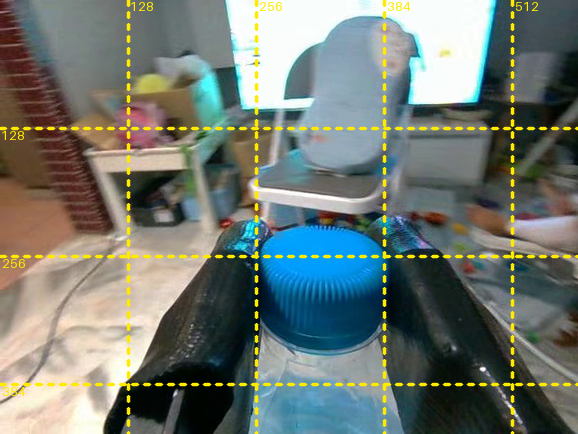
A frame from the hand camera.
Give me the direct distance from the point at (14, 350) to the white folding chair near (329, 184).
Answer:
1.065 metres
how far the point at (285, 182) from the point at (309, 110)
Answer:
0.221 metres
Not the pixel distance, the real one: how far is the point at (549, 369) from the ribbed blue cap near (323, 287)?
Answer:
1.111 metres
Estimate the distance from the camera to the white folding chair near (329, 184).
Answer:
1.001 metres
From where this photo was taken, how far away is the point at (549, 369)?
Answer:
0.900 metres
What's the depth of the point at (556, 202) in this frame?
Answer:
1.092 metres
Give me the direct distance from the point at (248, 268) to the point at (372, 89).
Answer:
1.019 metres
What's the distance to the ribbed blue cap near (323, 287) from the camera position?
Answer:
0.068 metres
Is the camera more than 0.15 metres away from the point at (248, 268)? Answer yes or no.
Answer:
no
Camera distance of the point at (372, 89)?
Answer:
1.000 metres
